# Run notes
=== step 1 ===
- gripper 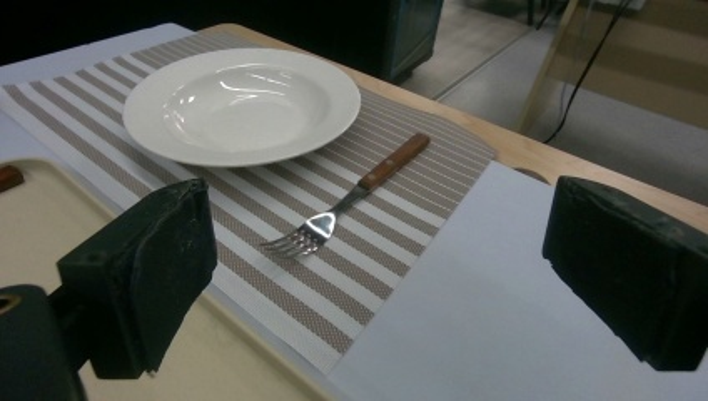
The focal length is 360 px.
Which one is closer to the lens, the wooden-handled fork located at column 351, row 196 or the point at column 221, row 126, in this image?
The wooden-handled fork located at column 351, row 196.
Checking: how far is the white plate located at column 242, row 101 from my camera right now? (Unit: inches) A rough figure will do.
15 inches.
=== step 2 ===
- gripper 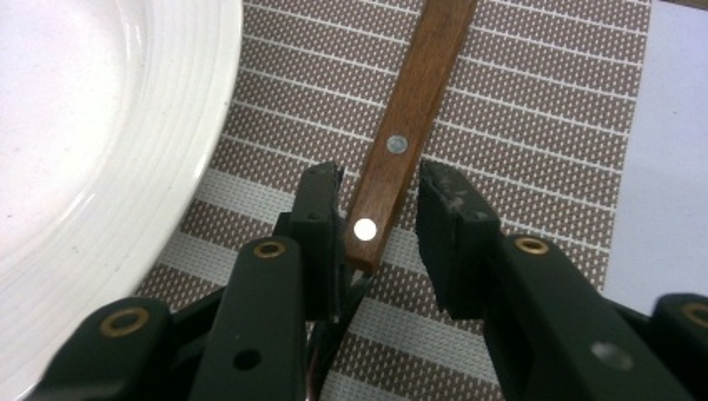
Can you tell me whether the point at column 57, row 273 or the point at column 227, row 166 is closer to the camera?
The point at column 57, row 273.
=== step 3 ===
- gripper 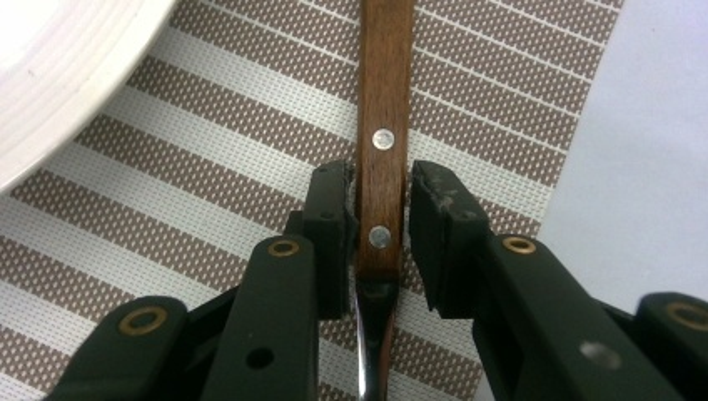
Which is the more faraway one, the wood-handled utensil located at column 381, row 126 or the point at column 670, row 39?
The point at column 670, row 39.
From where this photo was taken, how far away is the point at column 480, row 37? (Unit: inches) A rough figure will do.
5 inches.
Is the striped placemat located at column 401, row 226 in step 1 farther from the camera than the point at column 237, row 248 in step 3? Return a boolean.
True
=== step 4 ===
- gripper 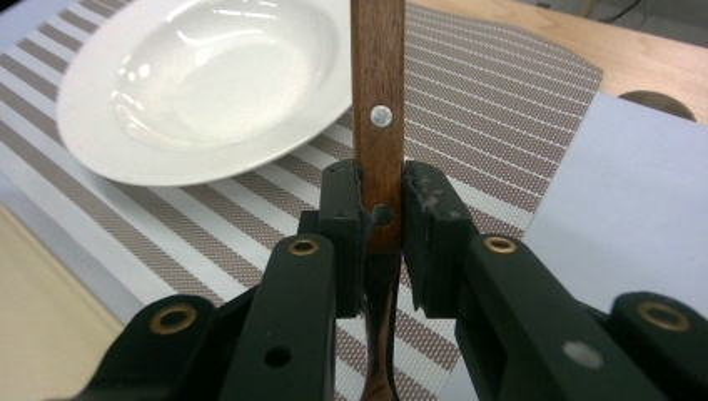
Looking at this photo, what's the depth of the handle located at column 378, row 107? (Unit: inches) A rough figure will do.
4 inches.
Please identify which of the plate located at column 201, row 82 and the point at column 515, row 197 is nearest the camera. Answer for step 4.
The point at column 515, row 197.
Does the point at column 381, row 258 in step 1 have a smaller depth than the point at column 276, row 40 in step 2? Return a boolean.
False
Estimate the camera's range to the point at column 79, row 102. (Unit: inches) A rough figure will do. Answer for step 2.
5 inches.
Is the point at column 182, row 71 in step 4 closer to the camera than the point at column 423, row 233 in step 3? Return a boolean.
False
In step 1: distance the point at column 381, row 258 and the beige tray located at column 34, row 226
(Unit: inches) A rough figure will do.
10 inches.
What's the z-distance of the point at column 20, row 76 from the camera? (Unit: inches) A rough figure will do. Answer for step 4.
12 inches.
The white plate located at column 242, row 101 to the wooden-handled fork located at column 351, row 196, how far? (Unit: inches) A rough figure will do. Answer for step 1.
7 inches.
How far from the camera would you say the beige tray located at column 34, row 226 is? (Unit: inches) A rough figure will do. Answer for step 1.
10 inches.
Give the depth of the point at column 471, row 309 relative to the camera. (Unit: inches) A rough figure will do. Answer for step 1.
9 inches.
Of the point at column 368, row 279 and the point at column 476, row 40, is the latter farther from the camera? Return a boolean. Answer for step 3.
True
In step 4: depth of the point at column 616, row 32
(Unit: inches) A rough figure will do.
11 inches.
